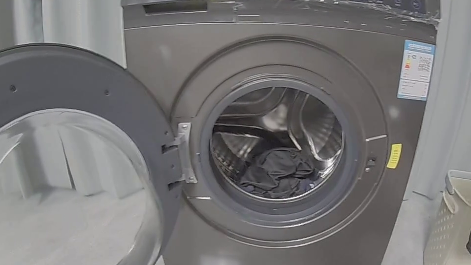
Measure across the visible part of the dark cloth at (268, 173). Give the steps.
Actual span ≈ 19.3 cm
Endpoints: (243, 173), (313, 173)
Span in pixels = 313 - 243 = 70 px
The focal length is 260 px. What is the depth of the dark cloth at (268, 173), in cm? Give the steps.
Distance from the camera = focal length * actual span / span in pixels = 260 * 19.3 / 70 = 71.7 cm
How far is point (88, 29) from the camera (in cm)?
81.4
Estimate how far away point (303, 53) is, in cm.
43.3
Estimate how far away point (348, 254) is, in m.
0.611
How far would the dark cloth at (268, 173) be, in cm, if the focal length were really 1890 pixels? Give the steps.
Distance from the camera = focal length * actual span / span in pixels = 1890 * 19.3 / 70 = 521.1 cm
